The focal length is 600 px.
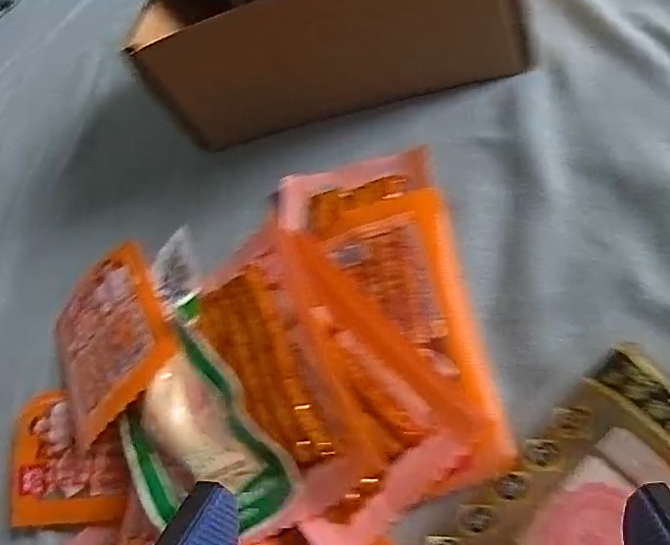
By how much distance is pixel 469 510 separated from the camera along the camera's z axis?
16.8 cm

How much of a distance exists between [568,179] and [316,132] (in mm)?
126

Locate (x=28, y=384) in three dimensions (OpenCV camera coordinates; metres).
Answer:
(-0.163, 0.054, 0.284)

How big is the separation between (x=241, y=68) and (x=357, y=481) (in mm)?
190

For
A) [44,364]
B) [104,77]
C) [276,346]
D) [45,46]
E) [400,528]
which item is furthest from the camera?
[45,46]

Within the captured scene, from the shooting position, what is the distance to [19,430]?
256 millimetres

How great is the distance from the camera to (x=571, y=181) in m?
0.217

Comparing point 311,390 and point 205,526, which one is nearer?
point 205,526

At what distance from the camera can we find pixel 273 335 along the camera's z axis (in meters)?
0.205

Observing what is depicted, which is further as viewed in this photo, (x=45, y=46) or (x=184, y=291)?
(x=45, y=46)

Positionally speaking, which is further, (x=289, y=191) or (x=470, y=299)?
(x=289, y=191)

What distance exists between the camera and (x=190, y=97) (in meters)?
0.282

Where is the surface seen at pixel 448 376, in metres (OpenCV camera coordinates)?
(0.035, 0.032, 0.183)

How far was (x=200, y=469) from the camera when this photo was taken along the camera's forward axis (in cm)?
18.3

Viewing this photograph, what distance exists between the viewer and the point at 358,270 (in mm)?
217

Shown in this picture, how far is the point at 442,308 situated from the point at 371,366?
0.033m

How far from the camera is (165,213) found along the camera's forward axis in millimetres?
306

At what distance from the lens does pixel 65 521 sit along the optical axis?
0.223 metres

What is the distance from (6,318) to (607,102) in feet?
1.113

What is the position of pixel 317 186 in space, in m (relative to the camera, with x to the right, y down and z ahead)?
(-0.008, -0.038, 0.268)

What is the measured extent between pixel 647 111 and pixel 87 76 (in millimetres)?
424

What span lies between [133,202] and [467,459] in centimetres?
23.5

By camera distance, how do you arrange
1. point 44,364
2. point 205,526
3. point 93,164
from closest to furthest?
point 205,526 < point 44,364 < point 93,164
